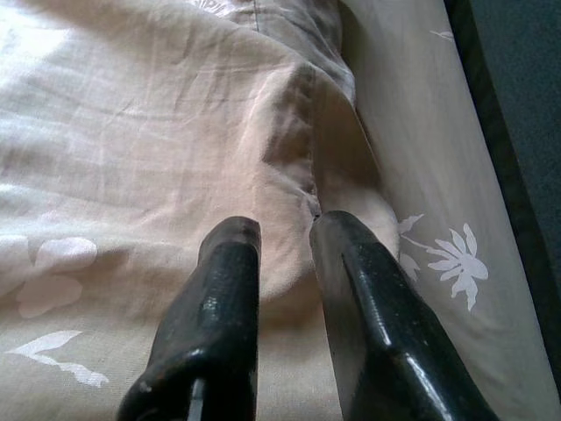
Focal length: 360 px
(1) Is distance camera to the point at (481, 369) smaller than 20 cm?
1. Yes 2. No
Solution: 2
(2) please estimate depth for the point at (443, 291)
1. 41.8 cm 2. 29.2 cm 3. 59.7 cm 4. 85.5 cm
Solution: 2
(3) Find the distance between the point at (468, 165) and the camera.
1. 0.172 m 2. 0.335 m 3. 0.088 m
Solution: 2
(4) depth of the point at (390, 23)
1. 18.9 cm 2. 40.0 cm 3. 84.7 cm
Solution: 2
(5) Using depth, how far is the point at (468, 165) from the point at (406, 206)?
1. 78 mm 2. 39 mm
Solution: 1
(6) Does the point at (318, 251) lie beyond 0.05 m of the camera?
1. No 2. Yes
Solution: 2
